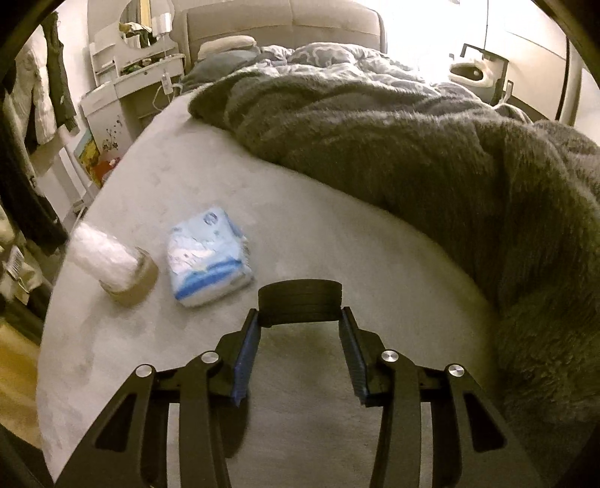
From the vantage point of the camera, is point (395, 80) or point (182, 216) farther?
point (395, 80)

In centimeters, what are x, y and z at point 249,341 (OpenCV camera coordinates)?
(-2.2, 3.7, 9.1)

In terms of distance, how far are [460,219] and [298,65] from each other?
106.6 cm

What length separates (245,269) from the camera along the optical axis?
149mm

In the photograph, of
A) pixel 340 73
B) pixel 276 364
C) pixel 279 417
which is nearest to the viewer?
pixel 279 417

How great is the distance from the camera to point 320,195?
20.7 centimetres

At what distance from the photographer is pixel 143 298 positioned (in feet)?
0.47

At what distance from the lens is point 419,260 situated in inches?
6.19

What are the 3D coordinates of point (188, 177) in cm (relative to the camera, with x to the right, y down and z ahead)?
(-13.8, -9.3, 24.9)

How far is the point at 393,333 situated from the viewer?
0.13m

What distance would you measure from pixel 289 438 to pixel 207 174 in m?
0.27

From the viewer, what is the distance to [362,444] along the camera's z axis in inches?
3.43

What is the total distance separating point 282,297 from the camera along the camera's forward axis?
107 millimetres

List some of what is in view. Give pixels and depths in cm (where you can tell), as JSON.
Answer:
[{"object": "white dressing table", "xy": [128, 83]}, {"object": "blue-and-white tissue pack", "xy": [206, 259], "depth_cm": 14.8}, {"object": "rumpled dark grey blanket", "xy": [413, 150], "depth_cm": 14.1}]

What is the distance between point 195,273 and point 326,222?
4.26 inches

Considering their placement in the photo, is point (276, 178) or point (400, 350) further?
point (276, 178)

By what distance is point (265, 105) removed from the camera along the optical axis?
24.6 centimetres

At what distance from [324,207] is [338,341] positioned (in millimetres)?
115
